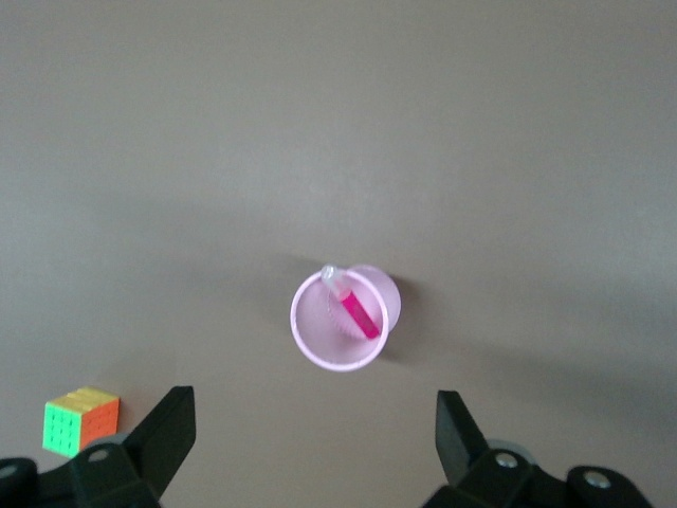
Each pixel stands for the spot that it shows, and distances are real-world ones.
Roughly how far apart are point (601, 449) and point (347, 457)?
10.22 inches

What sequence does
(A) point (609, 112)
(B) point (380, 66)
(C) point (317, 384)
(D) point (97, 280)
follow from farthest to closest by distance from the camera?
(D) point (97, 280), (C) point (317, 384), (B) point (380, 66), (A) point (609, 112)

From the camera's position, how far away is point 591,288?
0.39 meters

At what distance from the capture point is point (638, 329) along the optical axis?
37.8 cm

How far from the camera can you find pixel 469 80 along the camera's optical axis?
411mm

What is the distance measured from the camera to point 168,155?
517 millimetres

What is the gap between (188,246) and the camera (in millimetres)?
515

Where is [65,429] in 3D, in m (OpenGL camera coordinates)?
(-0.348, -0.215, -0.512)

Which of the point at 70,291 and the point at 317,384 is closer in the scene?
the point at 317,384

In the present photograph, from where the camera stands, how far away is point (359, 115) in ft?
1.46

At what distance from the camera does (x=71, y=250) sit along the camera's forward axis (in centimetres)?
57.1

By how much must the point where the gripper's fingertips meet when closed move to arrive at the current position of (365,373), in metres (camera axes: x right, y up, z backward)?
(0.037, -0.066, -0.293)

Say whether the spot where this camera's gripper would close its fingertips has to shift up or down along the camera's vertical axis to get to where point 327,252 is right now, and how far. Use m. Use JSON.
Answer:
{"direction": "up", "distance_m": 0.069}

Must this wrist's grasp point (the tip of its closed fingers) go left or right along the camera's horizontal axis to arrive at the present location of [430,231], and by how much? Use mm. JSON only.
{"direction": "right", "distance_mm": 103}

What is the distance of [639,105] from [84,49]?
25.89 inches

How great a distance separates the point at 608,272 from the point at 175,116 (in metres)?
0.52

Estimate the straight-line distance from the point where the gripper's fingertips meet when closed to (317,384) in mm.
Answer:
322

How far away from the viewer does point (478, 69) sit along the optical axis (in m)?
0.41

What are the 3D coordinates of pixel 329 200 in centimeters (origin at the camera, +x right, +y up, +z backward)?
(-1.4, 6.5, -45.9)

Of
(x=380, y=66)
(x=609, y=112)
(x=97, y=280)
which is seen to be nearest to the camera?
(x=609, y=112)

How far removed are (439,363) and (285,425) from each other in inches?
7.91

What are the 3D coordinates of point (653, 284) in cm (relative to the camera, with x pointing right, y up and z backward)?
(28.6, -2.4, -37.3)

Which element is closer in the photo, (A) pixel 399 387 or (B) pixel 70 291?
(A) pixel 399 387

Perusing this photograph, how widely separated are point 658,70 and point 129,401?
0.70 metres

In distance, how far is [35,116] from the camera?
57.7cm

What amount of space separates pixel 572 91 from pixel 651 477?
37.0cm
